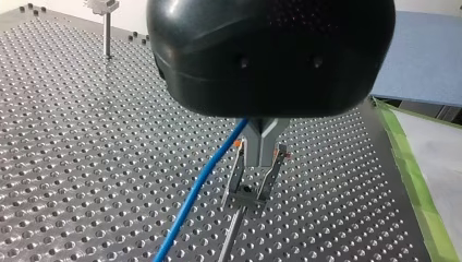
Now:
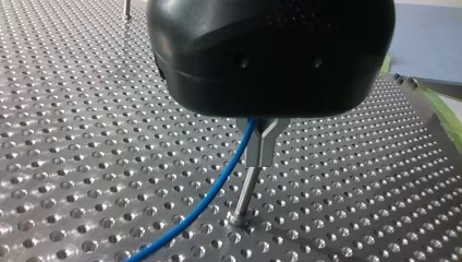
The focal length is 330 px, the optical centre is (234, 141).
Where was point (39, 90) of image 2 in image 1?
[42, 167]
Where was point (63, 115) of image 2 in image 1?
[66, 193]
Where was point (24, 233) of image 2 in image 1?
out of view
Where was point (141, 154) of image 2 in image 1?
[134, 227]
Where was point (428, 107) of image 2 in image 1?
[382, 131]
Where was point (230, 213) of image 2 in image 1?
out of view
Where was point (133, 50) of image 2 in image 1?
[117, 102]
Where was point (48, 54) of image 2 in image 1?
[42, 120]
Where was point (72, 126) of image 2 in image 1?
[75, 205]
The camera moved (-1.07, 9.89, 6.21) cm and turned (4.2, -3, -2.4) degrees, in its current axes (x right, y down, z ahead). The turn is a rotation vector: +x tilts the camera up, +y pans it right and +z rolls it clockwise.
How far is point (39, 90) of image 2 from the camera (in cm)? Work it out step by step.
Match in image 1: (42, 167)
Lens distortion: small
Without the rotation = (42, 167) rotated by (-4.2, 3, 2.4) degrees = (62, 183)
Shift in y = 183 - 90 = 93 px
Pixels from centre = 183 - 141 = 42 px
Depth = (focal length * move down - pixels from centre * move ahead) / shift = (330 * 9.89 - 42 * 6.21) / 93 = (3263.7 - 260.82) / 93 = 3002.88 / 93 = 32.3 cm
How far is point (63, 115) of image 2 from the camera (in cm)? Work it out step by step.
Match in image 1: (66, 193)
Lens distortion: small
Without the rotation = (66, 193) rotated by (-4.2, 3, 2.4) degrees = (83, 210)
Shift in y = 210 - 115 = 95 px
Pixels from centre = 210 - 141 = 69 px
Depth = (focal length * move down - pixels from centre * move ahead) / shift = (330 * 9.89 - 69 * 6.21) / 95 = (3263.7 - 428.49) / 95 = 2835.21 / 95 = 29.8 cm
